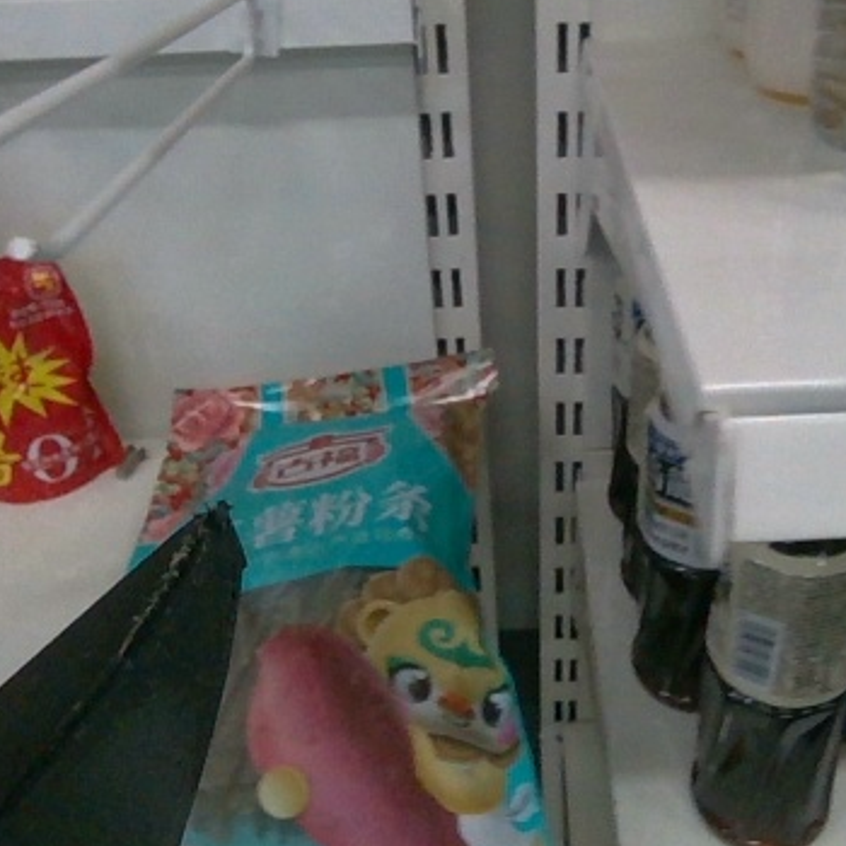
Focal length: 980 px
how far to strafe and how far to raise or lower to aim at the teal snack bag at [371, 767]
Left 7.4 cm, then down 25.3 cm
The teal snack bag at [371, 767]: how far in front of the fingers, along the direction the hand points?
About 15.5 cm
